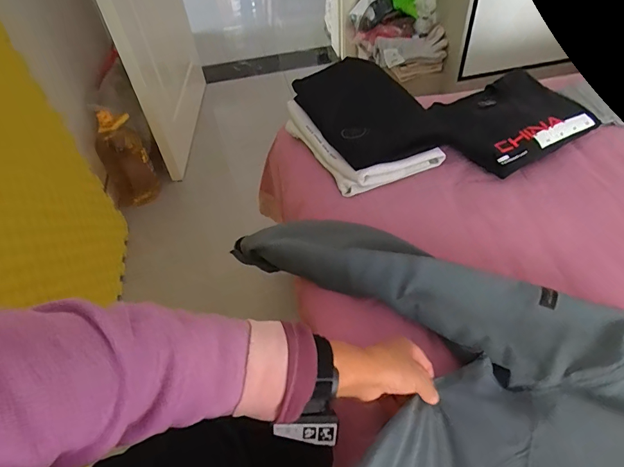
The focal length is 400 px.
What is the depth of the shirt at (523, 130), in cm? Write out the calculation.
Opposite edges: (427, 110), (600, 123)
Real size ~ 36.2 cm
Apparent size = sqrt((600 - 427)**2 + (123 - 110)**2) = 173 px
Distance from the camera = focal length * real size / apparent size = 400 * 36.2 / 173 = 83.7 cm
